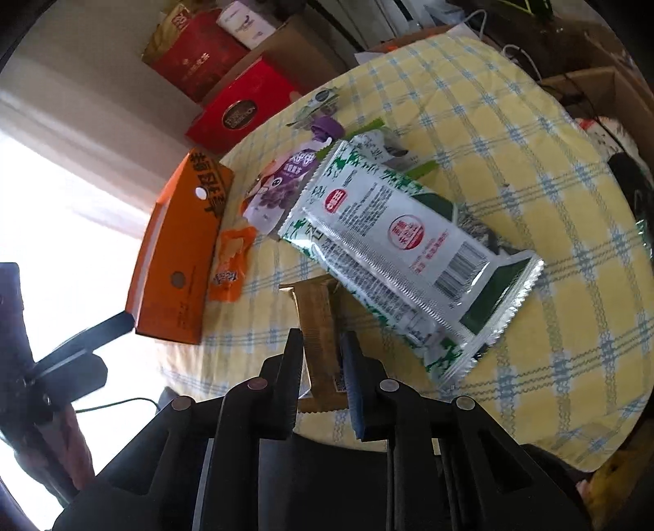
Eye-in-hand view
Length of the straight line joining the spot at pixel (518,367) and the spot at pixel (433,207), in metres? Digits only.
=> 0.086
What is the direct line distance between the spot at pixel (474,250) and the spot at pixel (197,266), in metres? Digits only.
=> 0.265
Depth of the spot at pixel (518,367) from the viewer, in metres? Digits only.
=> 0.082
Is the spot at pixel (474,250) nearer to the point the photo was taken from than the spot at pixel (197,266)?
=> yep
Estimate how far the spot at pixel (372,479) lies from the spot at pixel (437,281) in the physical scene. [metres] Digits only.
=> 0.108
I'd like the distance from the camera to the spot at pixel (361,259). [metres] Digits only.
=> 0.123
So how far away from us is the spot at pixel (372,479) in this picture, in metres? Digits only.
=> 0.097
